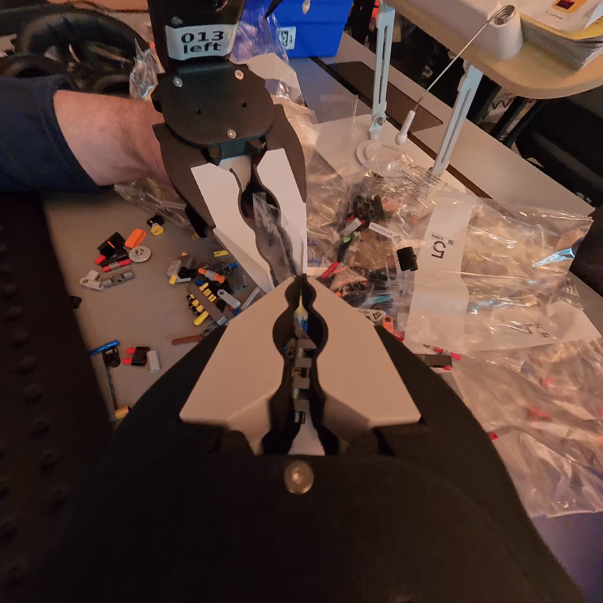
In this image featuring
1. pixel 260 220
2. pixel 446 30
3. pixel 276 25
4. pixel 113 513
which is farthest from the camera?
pixel 276 25

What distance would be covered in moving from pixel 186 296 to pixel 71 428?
0.120 m

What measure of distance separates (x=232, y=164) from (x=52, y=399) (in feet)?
0.650

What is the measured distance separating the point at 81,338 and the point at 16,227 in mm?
125

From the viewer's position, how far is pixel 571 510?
0.167 meters

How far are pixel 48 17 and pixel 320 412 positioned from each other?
0.550 m

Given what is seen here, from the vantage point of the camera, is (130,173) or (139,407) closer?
(139,407)

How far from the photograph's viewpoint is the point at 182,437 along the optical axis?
5.9cm

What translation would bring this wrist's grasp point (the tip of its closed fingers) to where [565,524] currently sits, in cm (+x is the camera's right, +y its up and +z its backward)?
(19.6, -18.1, -3.6)

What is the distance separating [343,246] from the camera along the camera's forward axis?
255mm

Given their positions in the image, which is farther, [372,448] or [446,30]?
[446,30]

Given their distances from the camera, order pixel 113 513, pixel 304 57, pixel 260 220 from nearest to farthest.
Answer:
pixel 113 513, pixel 260 220, pixel 304 57

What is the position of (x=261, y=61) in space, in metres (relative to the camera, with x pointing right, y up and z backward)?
(-0.053, 0.318, -0.335)

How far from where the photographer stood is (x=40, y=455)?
0.148 meters

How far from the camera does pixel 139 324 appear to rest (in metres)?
0.217

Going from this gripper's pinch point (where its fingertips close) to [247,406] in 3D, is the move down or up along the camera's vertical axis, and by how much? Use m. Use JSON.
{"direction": "down", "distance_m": 0.042}

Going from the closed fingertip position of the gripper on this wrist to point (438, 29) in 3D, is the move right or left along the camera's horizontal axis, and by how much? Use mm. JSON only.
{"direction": "right", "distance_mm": 118}

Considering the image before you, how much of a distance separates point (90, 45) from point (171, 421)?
21.31 inches

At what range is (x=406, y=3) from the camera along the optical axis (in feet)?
0.776

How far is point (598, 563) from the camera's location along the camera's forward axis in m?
0.180

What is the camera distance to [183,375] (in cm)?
7.5

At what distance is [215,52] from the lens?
0.156m

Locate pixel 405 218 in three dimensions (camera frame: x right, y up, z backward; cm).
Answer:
(10.7, 8.5, -26.1)

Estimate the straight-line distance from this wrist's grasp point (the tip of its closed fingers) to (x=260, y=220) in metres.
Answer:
0.054

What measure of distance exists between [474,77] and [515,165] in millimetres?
292

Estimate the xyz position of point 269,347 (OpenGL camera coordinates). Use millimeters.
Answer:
(-11, -15, -85)

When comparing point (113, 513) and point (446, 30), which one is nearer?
point (113, 513)
